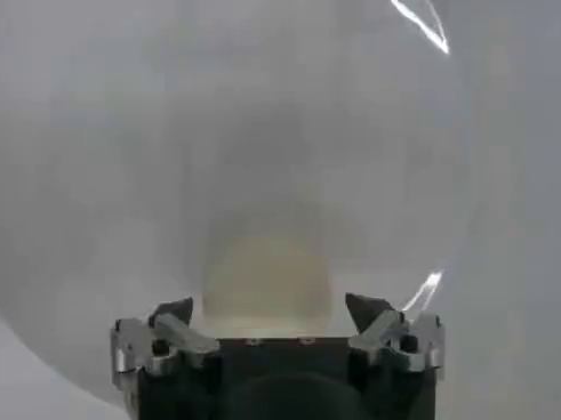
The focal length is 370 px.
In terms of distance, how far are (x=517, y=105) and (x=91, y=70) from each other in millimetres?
308

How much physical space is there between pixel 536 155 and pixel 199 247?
27.9 centimetres

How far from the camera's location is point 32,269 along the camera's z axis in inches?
7.51

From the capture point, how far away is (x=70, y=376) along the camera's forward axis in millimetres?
201

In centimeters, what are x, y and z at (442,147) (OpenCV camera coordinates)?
(11.5, -4.4, 27.4)

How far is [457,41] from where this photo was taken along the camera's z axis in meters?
0.28

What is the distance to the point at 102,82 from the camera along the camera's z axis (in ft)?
0.66

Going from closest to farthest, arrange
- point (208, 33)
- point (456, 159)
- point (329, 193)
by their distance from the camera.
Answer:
point (208, 33), point (329, 193), point (456, 159)

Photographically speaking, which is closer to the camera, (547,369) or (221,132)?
(221,132)

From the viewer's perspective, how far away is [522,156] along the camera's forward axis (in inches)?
12.19

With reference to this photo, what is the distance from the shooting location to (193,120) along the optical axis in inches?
8.70

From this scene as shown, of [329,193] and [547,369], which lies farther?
[547,369]

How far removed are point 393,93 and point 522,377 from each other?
263mm

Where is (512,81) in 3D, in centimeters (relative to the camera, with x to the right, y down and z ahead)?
(18.0, -10.0, 30.2)

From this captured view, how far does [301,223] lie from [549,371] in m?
0.27

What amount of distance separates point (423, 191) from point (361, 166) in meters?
0.05

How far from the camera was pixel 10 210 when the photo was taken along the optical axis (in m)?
0.18

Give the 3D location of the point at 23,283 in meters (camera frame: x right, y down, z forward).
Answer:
(-0.139, 0.040, 0.189)

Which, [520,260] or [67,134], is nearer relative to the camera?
[67,134]

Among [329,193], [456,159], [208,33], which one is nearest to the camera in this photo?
[208,33]

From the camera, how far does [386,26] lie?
24.7 cm

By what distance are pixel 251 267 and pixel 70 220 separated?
4.33 inches

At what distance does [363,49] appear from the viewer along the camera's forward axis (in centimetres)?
24.8
